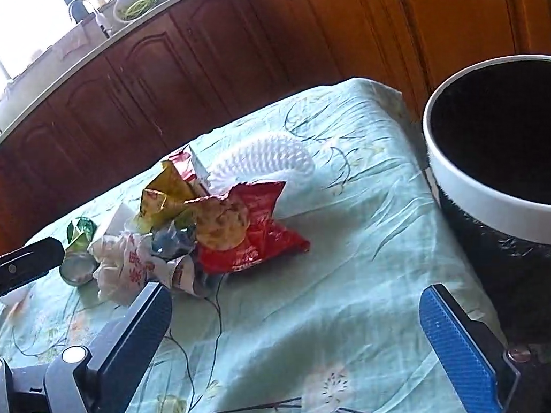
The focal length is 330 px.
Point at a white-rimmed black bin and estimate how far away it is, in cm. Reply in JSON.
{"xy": [546, 153], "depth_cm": 26.6}
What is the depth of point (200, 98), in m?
1.496
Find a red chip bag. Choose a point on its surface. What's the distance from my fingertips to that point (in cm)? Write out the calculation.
Where the fingertips would meet: at (295, 284), depth ≈ 12.9 cm
Red chip bag: at (239, 233), depth ≈ 23.4 cm
Ahead = object depth − fingertip depth = 23.4 − 12.9 = 10.5 cm
Right of the fingertips ≈ -3.9 cm
Down from the fingertips ≈ -0.8 cm
Distance = √(ahead² + right² + down²) = √(10.5² + (-3.9)² + (-0.8)²) = 11.2 cm
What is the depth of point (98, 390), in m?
0.061
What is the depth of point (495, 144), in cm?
28.2
